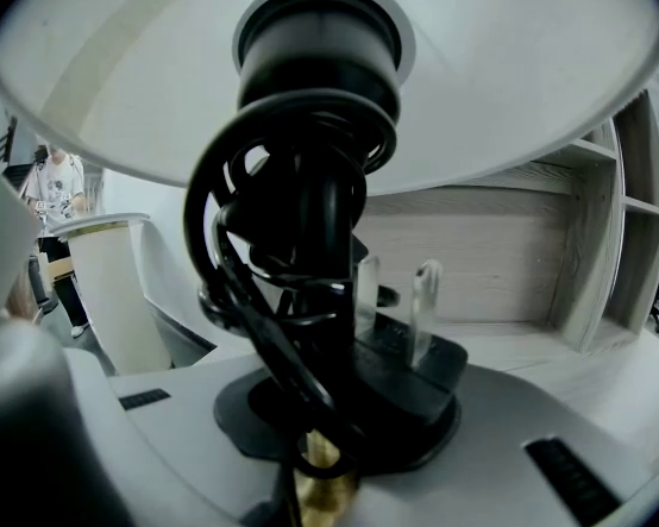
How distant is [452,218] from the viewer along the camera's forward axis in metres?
0.285

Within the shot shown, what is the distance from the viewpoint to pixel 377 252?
35.1cm

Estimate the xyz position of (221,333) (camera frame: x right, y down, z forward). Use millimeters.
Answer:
(-470, 310, 702)

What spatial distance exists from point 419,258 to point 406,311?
0.116m

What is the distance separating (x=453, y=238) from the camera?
0.963ft

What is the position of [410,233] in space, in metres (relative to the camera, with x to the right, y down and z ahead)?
(0.156, -0.056, 0.321)

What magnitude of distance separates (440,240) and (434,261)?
41 mm

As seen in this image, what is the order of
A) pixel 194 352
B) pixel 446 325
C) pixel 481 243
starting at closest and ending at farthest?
pixel 481 243
pixel 446 325
pixel 194 352

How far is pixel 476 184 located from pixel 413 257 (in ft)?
0.583

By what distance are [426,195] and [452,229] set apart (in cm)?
8.0

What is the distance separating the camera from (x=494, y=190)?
0.776 ft

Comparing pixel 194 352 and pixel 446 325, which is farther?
pixel 194 352

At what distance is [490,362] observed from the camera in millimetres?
204

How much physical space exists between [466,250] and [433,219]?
8.9 cm

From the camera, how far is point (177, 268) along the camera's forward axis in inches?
28.77

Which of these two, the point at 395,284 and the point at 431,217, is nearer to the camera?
the point at 431,217

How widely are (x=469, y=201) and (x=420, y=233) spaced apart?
110mm

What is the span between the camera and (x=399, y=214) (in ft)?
1.043

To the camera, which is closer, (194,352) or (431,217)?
(431,217)

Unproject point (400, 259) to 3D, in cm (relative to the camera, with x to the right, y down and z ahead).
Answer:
(14.0, -0.6, 34.1)

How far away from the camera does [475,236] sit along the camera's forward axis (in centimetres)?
27.6

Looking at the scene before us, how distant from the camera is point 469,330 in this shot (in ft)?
0.944

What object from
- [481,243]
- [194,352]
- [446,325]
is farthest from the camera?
[194,352]
